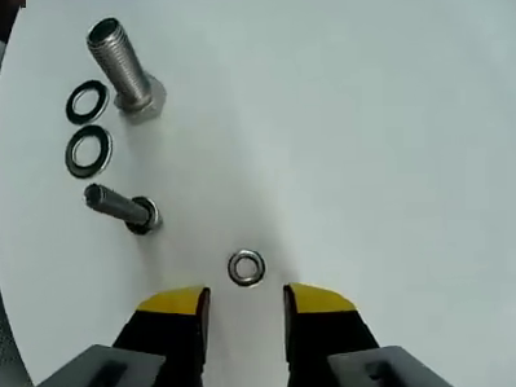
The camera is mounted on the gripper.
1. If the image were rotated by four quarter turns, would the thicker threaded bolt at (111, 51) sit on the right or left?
left
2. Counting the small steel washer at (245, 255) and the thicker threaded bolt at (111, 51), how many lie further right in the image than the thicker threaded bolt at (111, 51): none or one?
one
